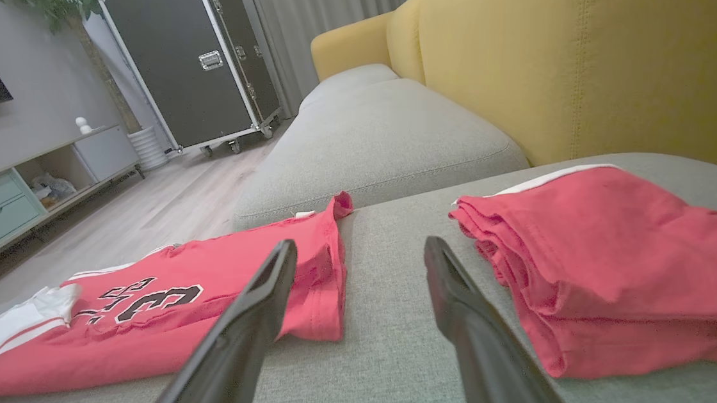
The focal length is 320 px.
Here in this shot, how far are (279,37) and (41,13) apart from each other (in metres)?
1.92

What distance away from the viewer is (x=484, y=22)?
2.180ft

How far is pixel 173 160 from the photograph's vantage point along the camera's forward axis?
3.08m

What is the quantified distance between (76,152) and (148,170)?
2.728 ft

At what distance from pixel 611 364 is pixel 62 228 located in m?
2.84

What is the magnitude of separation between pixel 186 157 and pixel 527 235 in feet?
11.15

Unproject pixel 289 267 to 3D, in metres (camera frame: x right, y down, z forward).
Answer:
(-0.021, 0.021, 0.097)

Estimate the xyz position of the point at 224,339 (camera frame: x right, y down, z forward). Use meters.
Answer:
(-0.030, 0.031, 0.068)

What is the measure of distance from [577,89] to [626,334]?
0.42 m

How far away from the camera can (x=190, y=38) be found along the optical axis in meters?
2.22

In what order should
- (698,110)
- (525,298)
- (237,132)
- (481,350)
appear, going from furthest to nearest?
(237,132), (698,110), (525,298), (481,350)

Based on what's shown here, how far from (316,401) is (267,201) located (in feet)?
1.45

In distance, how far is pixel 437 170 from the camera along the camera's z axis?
0.52m

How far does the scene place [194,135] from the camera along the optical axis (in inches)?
98.67

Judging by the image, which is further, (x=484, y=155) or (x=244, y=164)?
(x=244, y=164)

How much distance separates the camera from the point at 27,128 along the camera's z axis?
214.5cm

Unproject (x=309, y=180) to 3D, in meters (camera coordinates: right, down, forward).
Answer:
(-0.088, -0.038, 0.573)

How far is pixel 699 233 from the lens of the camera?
182 millimetres

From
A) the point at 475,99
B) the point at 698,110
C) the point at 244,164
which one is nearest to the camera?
the point at 698,110

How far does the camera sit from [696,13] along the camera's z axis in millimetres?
376

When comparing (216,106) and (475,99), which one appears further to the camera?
(216,106)

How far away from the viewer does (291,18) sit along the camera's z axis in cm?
314.7

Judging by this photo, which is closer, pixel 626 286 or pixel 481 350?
pixel 481 350
